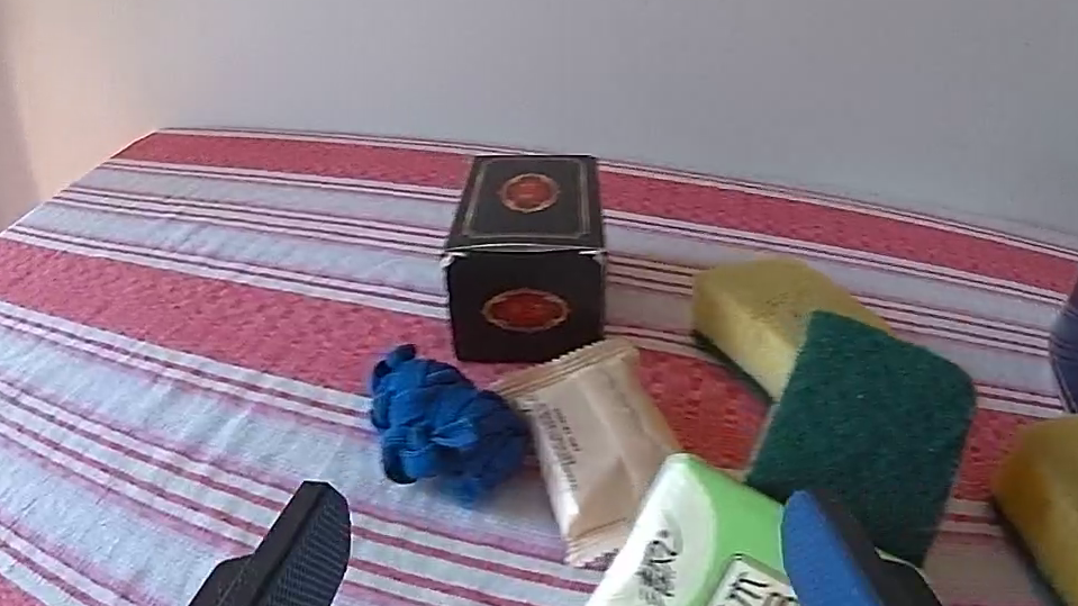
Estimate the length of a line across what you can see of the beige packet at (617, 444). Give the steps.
Actual span ≈ 4.1 cm
Edge pixels: (541, 475), (668, 424)
Span in pixels = √((668 - 541)² + (475 - 424)²) = 137 px
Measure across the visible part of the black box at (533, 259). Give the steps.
Actual span ≈ 5.5 cm
Edge pixels: (442, 259), (606, 259)
Span in pixels = 606 - 442 = 164 px
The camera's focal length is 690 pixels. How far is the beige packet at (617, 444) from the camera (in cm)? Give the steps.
Depth = focal length × actual span / span in pixels = 690 × 4.1 / 137 = 20.6 cm
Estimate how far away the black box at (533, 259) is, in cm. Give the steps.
Depth = focal length × actual span / span in pixels = 690 × 5.5 / 164 = 23.1 cm
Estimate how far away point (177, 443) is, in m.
0.208
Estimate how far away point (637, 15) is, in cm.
38.1
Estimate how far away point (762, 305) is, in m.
0.237
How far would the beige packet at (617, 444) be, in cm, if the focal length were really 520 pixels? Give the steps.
Depth = focal length × actual span / span in pixels = 520 × 4.1 / 137 = 15.6 cm
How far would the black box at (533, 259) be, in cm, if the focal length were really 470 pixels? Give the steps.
Depth = focal length × actual span / span in pixels = 470 × 5.5 / 164 = 15.8 cm
